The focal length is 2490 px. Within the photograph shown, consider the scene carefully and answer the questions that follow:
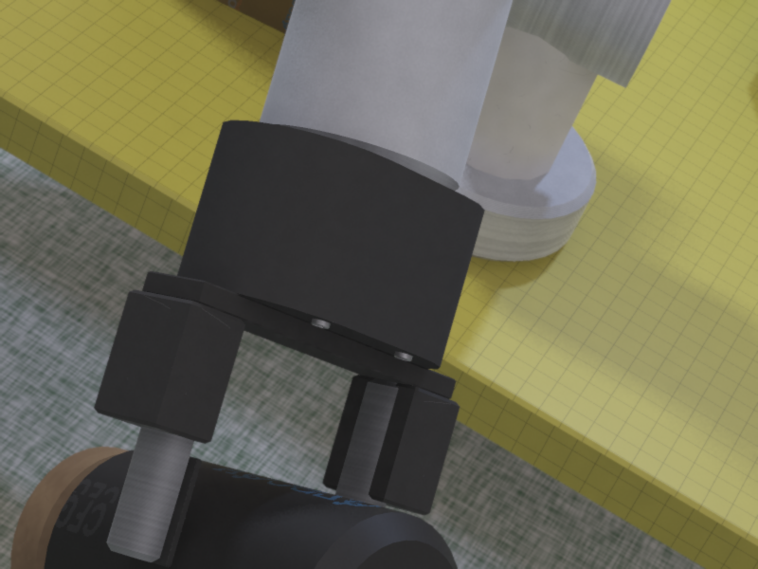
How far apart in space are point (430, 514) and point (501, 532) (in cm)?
6.8

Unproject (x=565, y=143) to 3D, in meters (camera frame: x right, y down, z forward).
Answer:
(0.092, -0.070, 1.230)

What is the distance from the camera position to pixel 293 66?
26.32 inches

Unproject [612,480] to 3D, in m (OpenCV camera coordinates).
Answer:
(0.106, 0.088, 1.123)

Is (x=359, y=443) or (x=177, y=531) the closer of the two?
(x=177, y=531)

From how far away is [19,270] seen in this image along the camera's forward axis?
7.398 feet

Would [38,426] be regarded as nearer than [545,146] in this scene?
No

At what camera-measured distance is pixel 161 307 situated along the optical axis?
0.64 m

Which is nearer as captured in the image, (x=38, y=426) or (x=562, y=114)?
(x=562, y=114)

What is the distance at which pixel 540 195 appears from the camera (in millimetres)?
1188

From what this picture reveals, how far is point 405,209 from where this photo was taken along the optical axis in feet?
2.16

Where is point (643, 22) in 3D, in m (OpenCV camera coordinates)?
(0.118, -0.117, 1.110)

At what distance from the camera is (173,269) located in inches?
91.84

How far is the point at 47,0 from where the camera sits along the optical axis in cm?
123.0

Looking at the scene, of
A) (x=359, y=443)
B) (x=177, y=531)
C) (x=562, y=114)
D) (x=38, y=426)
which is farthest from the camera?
(x=38, y=426)

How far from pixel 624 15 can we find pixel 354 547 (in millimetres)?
540

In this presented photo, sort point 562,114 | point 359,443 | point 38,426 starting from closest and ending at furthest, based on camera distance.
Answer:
point 359,443 < point 562,114 < point 38,426

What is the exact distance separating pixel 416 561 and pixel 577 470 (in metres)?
0.51

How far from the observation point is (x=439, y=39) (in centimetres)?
66.1

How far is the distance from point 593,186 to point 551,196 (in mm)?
34

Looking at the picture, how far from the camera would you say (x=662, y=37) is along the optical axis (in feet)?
4.64

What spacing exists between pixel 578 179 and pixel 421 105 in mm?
557

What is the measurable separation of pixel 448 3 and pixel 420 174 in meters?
0.05
